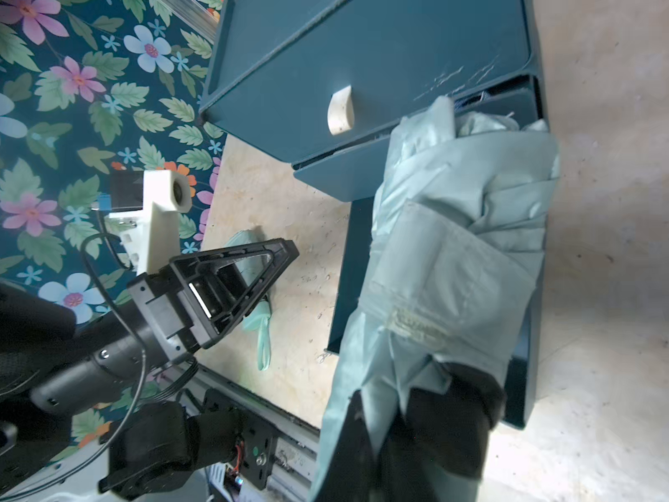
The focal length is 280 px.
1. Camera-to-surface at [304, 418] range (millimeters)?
375 mm
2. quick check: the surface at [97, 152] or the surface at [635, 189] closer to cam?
the surface at [635, 189]
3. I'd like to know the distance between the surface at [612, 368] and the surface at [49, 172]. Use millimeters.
836 mm
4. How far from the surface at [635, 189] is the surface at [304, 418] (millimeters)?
409 mm
